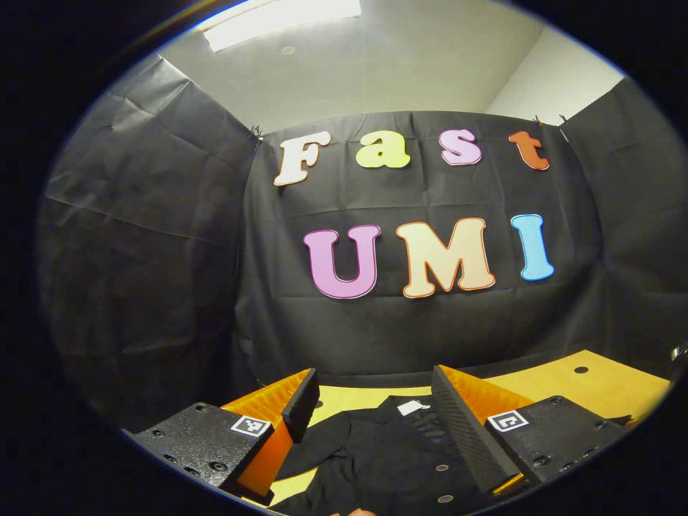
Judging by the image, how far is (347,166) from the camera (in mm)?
914

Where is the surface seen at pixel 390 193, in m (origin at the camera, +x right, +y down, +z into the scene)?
(0.175, -0.284, 0.837)

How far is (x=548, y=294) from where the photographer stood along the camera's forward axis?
0.575 metres

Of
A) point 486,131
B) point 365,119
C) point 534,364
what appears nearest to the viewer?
point 534,364

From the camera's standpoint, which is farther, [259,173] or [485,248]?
[259,173]

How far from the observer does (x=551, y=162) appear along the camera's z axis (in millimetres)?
630

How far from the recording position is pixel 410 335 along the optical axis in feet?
2.368

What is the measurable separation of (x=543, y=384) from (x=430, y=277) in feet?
1.846

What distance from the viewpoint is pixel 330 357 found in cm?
78.9

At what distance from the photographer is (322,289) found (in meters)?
0.844

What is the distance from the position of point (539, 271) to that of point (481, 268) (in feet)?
0.807

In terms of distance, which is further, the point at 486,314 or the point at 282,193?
the point at 282,193

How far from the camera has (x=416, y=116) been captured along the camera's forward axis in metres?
0.870

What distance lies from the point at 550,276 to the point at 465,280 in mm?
364

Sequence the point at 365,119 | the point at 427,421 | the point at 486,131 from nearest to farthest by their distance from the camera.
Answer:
the point at 427,421 → the point at 486,131 → the point at 365,119

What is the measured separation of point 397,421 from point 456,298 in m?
0.498

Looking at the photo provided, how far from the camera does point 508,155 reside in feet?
2.330

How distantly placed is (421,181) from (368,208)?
246 mm

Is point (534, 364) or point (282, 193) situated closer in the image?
point (534, 364)

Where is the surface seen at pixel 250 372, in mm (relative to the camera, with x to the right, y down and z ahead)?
(-426, 556, 815)

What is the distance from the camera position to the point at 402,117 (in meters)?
0.887

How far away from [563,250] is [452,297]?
0.536m

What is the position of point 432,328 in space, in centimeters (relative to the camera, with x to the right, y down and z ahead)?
(29.9, 27.8, 70.3)
